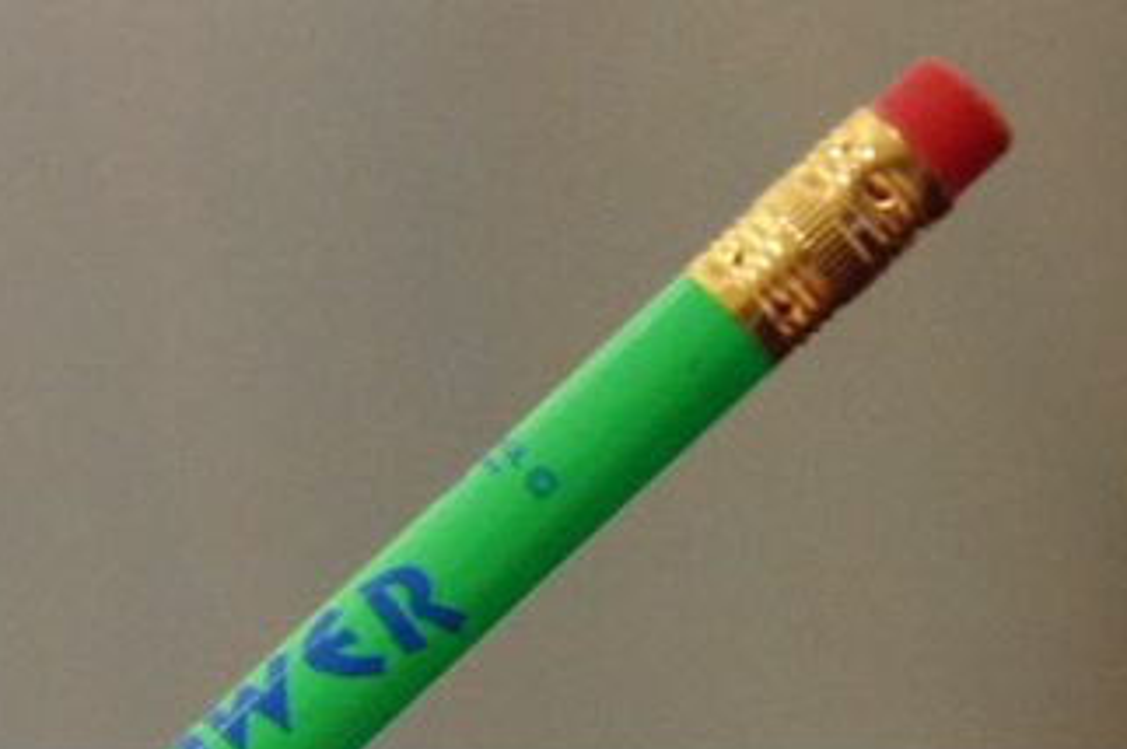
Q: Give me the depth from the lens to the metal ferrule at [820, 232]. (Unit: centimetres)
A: 32.4 cm
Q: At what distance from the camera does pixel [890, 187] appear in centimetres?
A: 32.3 cm
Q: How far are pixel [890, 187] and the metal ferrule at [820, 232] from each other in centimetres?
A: 0.4 cm
